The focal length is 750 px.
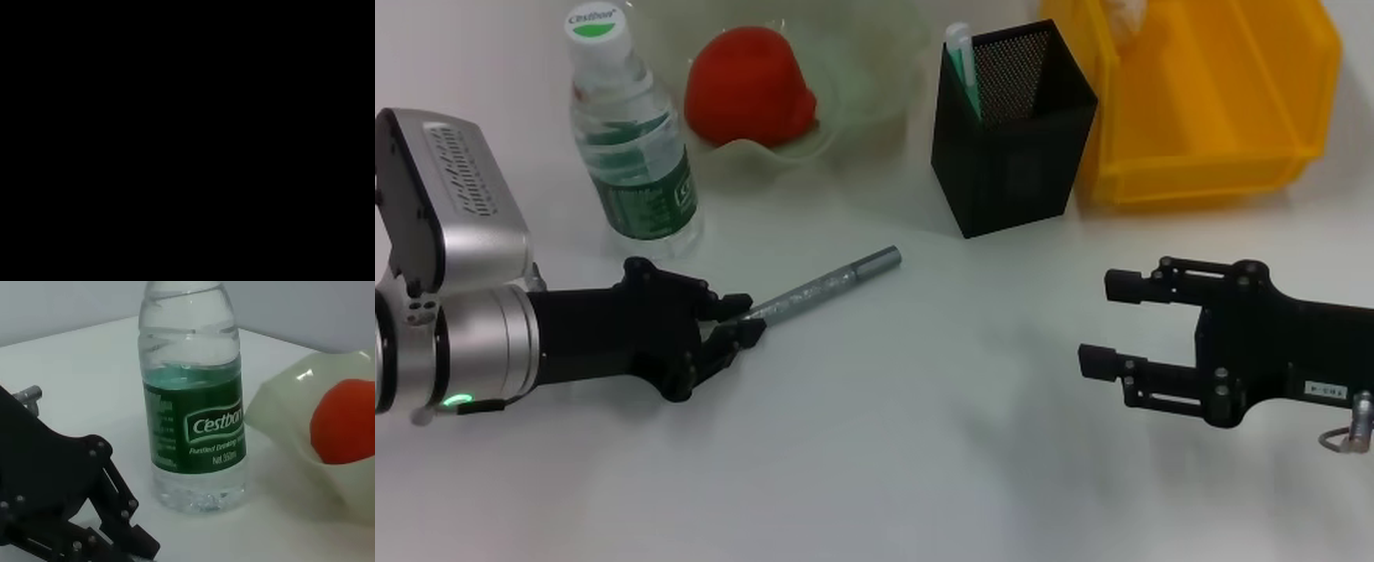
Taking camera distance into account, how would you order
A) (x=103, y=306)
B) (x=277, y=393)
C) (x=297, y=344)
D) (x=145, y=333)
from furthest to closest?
(x=103, y=306) > (x=297, y=344) > (x=277, y=393) > (x=145, y=333)

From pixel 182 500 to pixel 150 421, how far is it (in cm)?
5.1

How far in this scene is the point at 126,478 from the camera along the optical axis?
515 millimetres

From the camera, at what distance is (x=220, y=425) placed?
1.431 feet

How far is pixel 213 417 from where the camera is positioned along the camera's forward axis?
0.433 meters

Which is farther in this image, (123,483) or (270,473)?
(270,473)

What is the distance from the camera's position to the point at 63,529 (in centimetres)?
37.0

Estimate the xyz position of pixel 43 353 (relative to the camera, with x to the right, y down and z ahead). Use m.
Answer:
(-0.162, -0.077, 0.836)

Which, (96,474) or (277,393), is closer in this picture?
(96,474)

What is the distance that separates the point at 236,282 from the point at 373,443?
0.442 meters

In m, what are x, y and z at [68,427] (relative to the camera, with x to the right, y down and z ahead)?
(-0.098, 0.005, 0.615)

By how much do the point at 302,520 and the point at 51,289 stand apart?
1.821 feet

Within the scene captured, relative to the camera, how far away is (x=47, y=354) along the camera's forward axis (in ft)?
2.719

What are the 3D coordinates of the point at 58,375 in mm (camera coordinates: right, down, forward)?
(-130, -46, 751)

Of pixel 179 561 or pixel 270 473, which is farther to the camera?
pixel 270 473

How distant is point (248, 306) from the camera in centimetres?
83.6

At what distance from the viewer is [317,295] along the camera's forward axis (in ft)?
2.420

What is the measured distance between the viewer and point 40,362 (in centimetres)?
80.5

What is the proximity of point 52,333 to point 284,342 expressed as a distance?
0.975ft

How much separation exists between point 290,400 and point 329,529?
0.106 metres

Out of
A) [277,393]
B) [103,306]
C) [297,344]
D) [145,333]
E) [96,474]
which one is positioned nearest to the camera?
[96,474]

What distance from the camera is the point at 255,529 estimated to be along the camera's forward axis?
43.9 cm

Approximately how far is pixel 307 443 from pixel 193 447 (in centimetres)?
8.0
